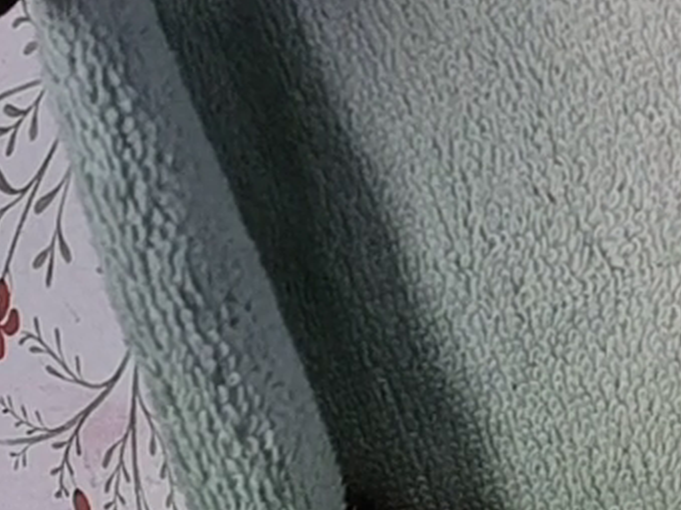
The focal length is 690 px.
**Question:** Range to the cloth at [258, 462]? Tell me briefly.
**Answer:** The cloth at [258, 462] sits 7.1 cm from the camera.

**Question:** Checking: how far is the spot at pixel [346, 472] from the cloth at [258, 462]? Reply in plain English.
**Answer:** Straight-line distance, the spot at pixel [346, 472] to the cloth at [258, 462]: 2.6 cm.

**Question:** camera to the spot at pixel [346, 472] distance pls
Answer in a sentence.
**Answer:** The distance between the camera and the spot at pixel [346, 472] comes out to 9.3 cm.

